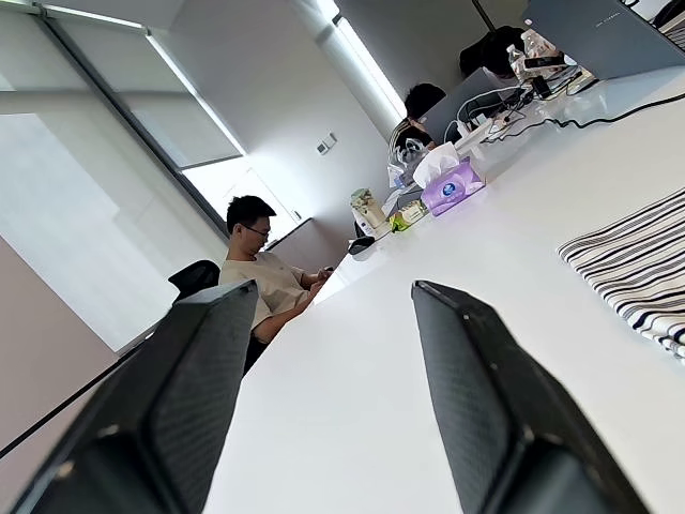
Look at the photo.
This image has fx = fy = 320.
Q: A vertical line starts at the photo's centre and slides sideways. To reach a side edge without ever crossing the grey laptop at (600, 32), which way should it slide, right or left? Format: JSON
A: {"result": "left"}
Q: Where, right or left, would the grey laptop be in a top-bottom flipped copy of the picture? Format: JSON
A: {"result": "right"}
